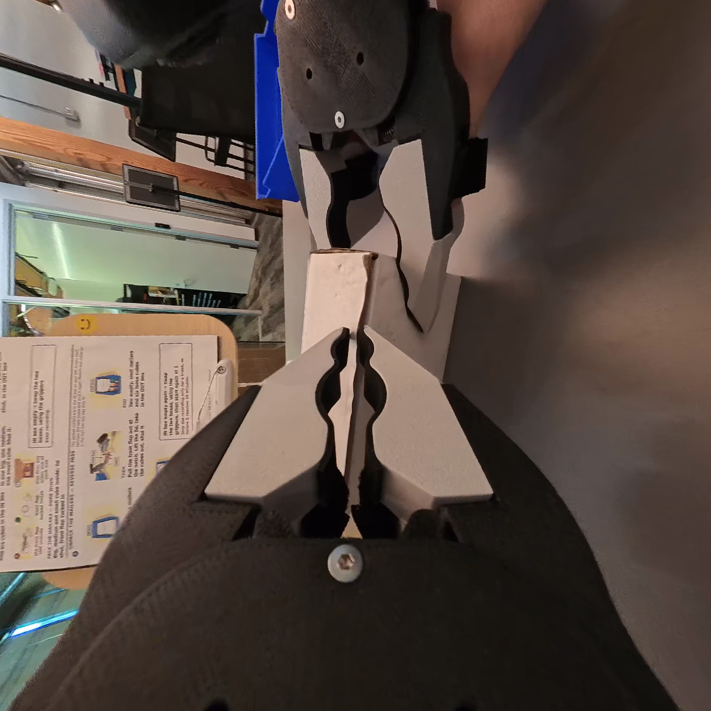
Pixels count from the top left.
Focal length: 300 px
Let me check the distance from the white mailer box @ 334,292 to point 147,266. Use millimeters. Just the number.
4819
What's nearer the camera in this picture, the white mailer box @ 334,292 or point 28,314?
white mailer box @ 334,292
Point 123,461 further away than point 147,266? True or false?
false
